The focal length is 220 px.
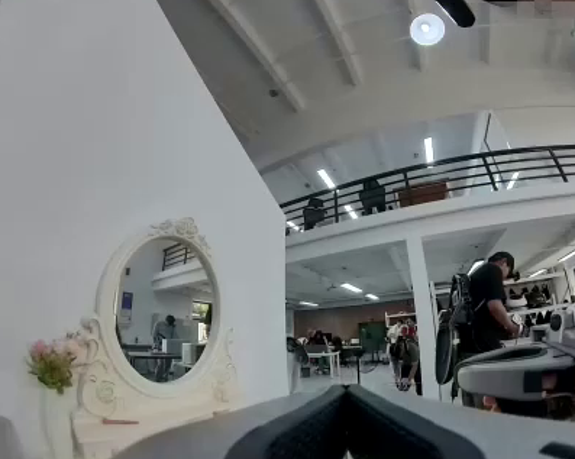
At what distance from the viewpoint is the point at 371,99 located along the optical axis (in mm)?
4174

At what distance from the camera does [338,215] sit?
380.8 cm

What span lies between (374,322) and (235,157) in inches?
244.53

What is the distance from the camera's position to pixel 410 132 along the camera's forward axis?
4.461 m

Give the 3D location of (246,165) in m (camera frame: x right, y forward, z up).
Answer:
(-0.278, 1.533, 0.432)

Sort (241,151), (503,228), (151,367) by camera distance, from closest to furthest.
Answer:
(151,367) < (241,151) < (503,228)

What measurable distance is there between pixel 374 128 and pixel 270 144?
241.2 cm

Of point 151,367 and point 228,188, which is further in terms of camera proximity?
point 228,188

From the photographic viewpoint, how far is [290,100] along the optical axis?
4.605 m

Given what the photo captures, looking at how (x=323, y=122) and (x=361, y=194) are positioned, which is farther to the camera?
(x=323, y=122)

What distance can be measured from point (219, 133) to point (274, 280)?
98.6cm

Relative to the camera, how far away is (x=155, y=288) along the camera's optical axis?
2.764 feet

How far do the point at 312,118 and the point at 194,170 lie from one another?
439.8 centimetres

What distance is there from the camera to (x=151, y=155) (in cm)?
92.6

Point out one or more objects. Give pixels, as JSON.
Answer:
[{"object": "oval mirror", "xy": [161, 310]}]

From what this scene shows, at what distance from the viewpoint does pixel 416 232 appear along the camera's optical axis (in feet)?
9.069

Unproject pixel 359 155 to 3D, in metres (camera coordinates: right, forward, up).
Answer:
(1.719, 5.275, 1.896)

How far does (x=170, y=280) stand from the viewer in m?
0.909
